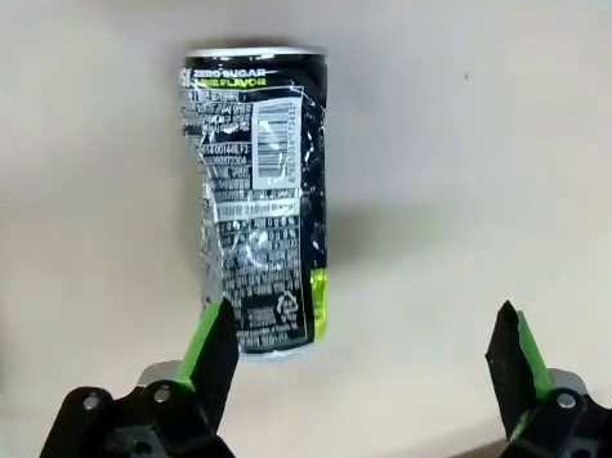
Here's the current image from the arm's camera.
dist the point at (x=34, y=67) to the counter near (x=536, y=173) = 24 centimeters
Distance (the point at (x=539, y=64), the point at (x=54, y=360)) = 27 centimeters
estimated depth of the counter near (x=536, y=173) = 22 centimeters
